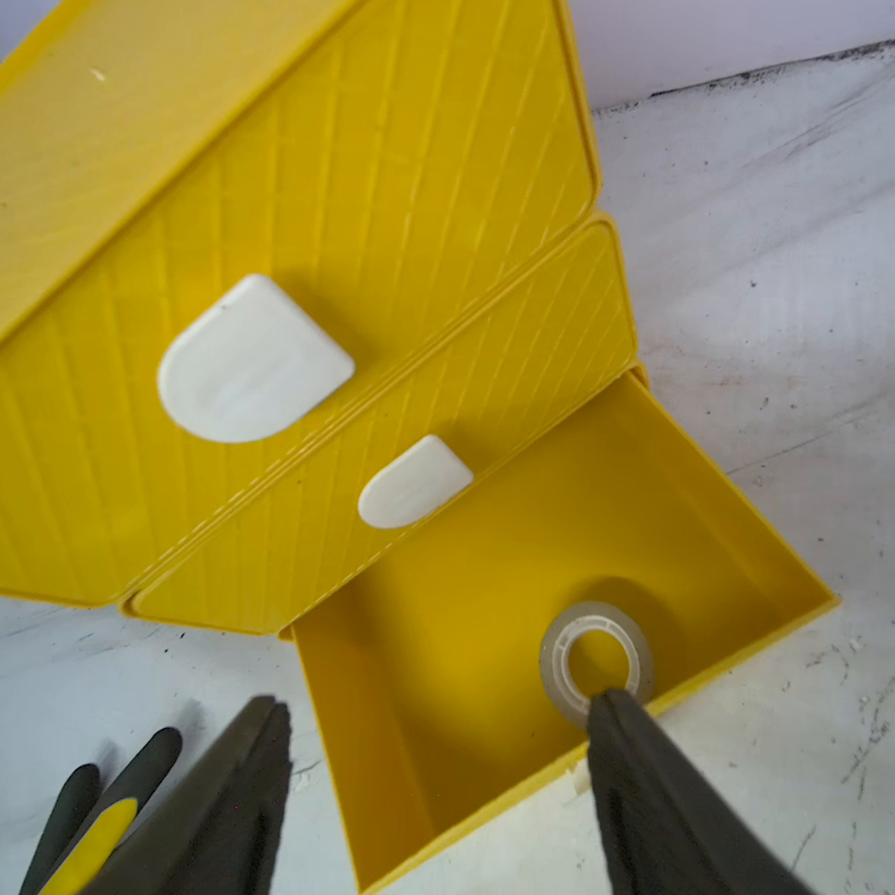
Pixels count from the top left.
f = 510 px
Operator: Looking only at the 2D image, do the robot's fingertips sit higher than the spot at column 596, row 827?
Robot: Yes.
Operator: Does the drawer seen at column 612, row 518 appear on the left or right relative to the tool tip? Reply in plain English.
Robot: To grasp the drawer seen at column 612, row 518, the jaws have to slide right.
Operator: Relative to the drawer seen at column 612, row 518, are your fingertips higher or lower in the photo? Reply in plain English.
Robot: The fingertips are lower in the photo.
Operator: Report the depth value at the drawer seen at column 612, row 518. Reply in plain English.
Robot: The estimated depth of the drawer seen at column 612, row 518 from the camera is 9.8 inches.
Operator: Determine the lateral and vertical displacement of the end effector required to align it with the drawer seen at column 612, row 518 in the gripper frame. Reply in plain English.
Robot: The sideways and vertical offset from the gripper's axis to the drawer seen at column 612, row 518 is 3.4 inches to the right and 2.4 inches down.
